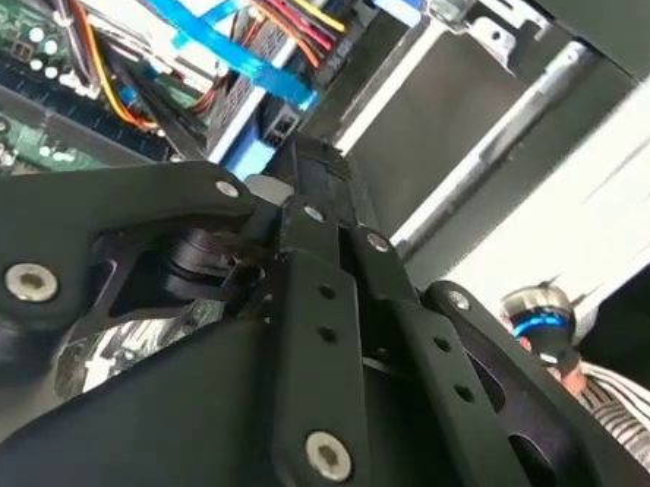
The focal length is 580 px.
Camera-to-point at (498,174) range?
approx. 219 mm

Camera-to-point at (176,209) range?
approx. 96 mm

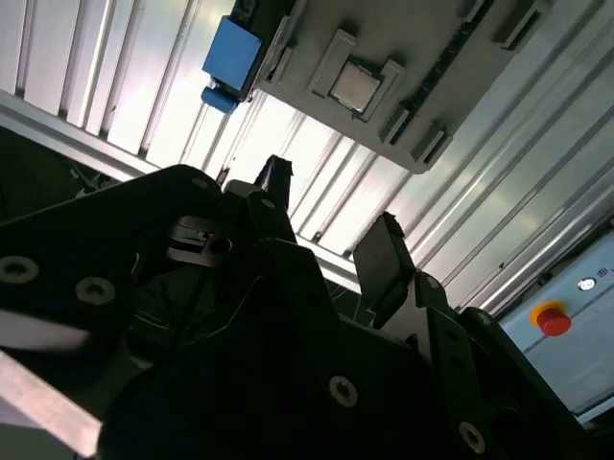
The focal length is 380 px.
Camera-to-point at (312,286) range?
approx. 84 mm

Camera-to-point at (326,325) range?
approx. 75 mm

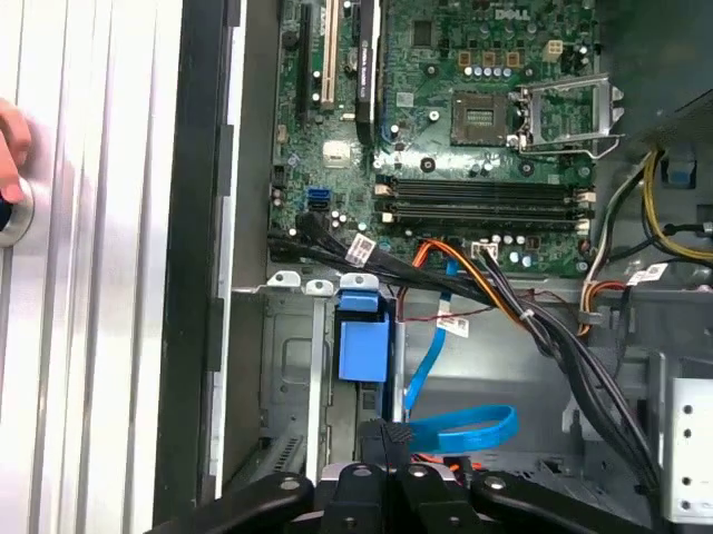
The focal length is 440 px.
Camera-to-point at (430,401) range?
approx. 353 mm

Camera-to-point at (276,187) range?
approx. 343 mm

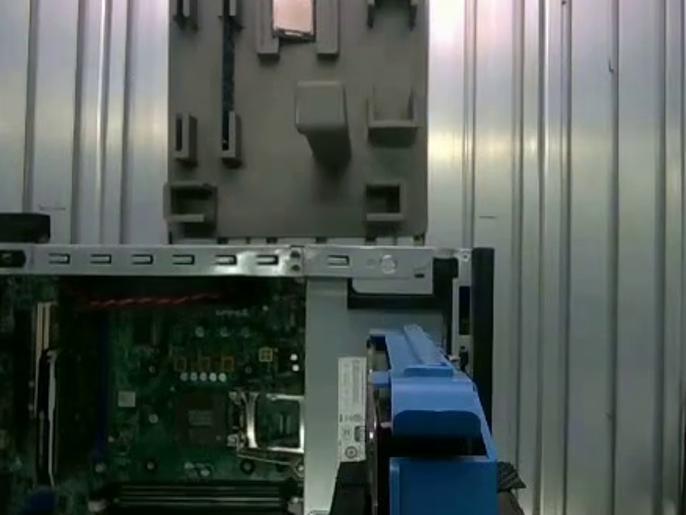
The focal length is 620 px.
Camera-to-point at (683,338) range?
approx. 495 mm

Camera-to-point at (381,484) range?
approx. 121 mm

